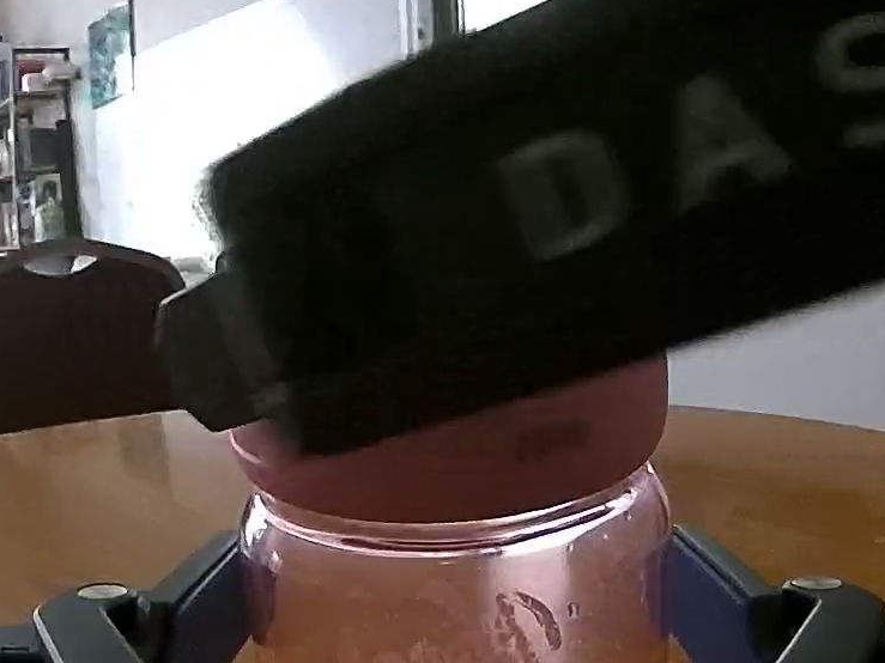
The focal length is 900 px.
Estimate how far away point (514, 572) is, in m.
0.12
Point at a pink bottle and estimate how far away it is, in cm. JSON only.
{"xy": [454, 589], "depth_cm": 11.8}
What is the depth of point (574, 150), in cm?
6.5
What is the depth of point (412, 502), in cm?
11.4
